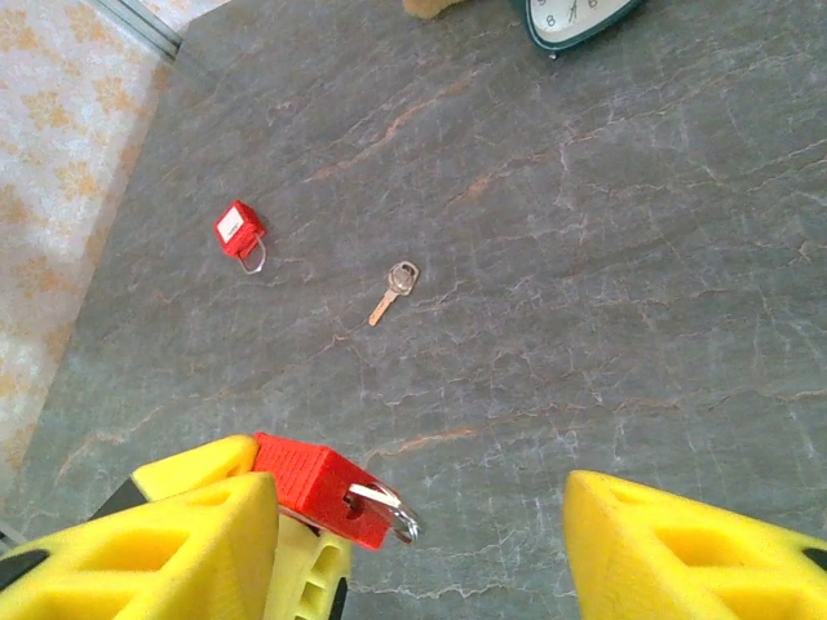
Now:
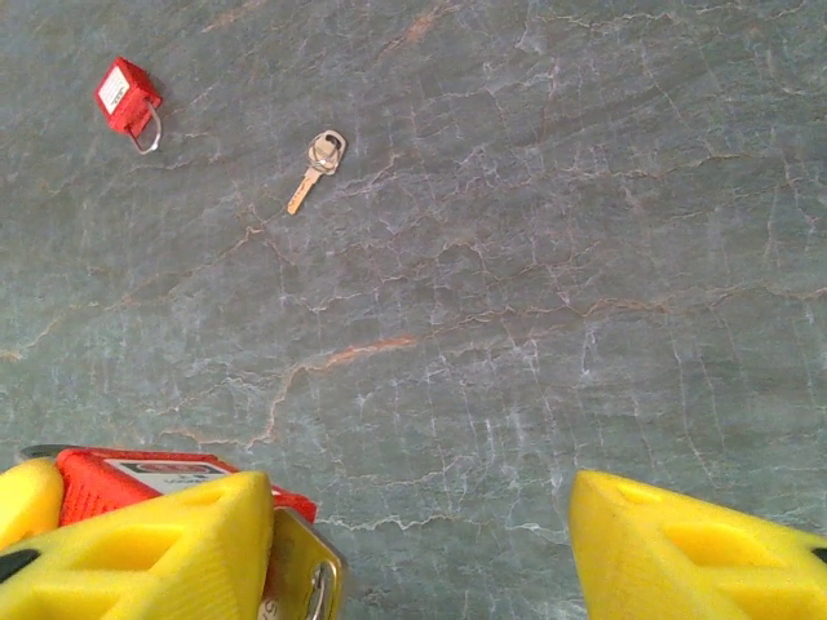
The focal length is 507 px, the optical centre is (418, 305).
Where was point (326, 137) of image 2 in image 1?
[402, 266]
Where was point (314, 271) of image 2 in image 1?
[390, 372]
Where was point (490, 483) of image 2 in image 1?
[540, 554]
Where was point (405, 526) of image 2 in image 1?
[465, 594]
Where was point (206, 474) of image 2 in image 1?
moved
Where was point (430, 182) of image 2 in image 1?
[487, 304]
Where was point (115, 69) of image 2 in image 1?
[233, 208]
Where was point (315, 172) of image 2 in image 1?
[393, 293]
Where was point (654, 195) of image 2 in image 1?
[665, 318]
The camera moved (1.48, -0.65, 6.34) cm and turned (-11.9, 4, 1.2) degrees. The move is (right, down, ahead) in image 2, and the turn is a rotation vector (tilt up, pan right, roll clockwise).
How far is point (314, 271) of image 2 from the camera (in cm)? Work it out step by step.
Match in image 1: (390, 372)
Lens distortion: small
Corrected for the turn = (390, 372) rotated by (11.9, -4, -1.2) degrees = (355, 267)
Shift in x = 355 - 314 = 41 px
Pixels from centre = 355 - 418 = -63 px
Depth = (focal length · move right - pixels from centre · move ahead) / shift = (507 · 1.48 - (-63) · 6.34) / 41 = (750.36 - (-399.42)) / 41 = 1149.78 / 41 = 28.0 cm
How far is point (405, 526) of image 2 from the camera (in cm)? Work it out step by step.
Match in image 1: (465, 594)
Lens distortion: small
Corrected for the turn = (465, 594) rotated by (11.9, -4, -1.2) degrees = (431, 466)
Shift in y = 466 - 526 = -60 px
Pixels from centre = 466 - 305 = 161 px
Depth = (focal length · move down - pixels from centre · move ahead) / shift = (507 · (-0.65) - 161 · 6.34) / (-60) = (-329.55 - 1020.74) / (-60) = -1350.29 / (-60) = 22.5 cm
